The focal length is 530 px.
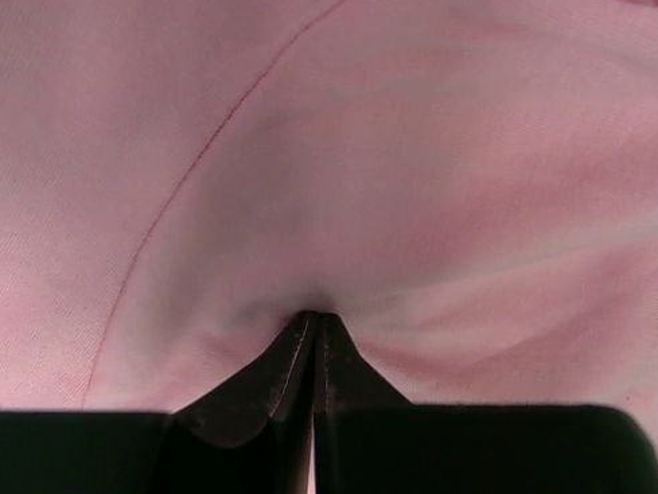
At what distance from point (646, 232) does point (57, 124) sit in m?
0.143

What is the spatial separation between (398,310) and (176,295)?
5.9 centimetres

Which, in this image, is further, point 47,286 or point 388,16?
point 47,286

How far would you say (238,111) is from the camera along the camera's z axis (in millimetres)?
117

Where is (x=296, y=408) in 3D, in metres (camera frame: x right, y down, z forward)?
(-0.005, 0.027, 0.089)

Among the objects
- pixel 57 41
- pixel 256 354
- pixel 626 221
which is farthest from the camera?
pixel 256 354

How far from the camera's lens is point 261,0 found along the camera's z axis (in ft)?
0.346

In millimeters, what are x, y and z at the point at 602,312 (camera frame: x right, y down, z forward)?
(80, 19, 151)

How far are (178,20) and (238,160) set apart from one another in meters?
0.032

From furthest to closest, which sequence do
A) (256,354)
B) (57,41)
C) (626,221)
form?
(256,354) → (626,221) → (57,41)

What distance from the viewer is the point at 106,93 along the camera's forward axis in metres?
0.112

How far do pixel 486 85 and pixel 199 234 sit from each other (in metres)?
0.076

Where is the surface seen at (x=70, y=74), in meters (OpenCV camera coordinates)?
(-0.053, -0.035, 0.109)

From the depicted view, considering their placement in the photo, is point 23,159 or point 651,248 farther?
point 651,248

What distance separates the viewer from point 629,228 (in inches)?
5.06

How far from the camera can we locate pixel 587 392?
16.0 cm

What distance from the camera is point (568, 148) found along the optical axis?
12.1cm

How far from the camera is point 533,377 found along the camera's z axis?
158mm

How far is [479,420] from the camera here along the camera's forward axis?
34 mm

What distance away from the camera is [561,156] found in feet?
0.399

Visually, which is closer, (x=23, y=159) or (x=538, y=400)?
(x=23, y=159)

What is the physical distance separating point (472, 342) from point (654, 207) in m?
0.058

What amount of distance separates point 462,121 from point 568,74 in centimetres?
2.5
